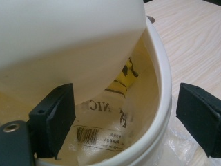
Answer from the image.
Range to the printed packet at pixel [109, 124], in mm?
227 millimetres
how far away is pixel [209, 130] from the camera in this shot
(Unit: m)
0.069 metres
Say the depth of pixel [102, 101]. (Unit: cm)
24.9 centimetres
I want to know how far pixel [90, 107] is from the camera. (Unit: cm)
24.5 centimetres
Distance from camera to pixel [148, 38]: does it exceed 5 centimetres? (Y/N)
Y
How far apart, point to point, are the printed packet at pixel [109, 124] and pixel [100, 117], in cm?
2.0 centimetres
